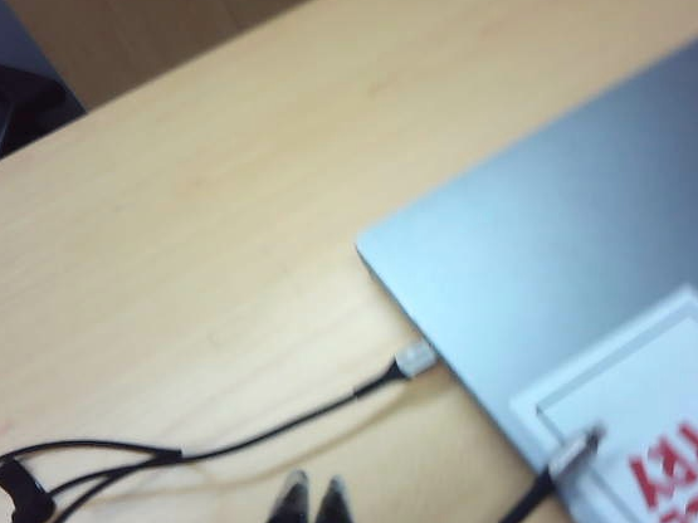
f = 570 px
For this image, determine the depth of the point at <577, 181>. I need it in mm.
I'd say 292 mm.
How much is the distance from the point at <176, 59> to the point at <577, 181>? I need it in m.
Around 1.71 m, point to point.
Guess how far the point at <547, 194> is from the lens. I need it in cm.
29 cm, roughly.
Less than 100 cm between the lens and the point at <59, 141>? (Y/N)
Y
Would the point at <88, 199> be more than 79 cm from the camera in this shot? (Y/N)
N
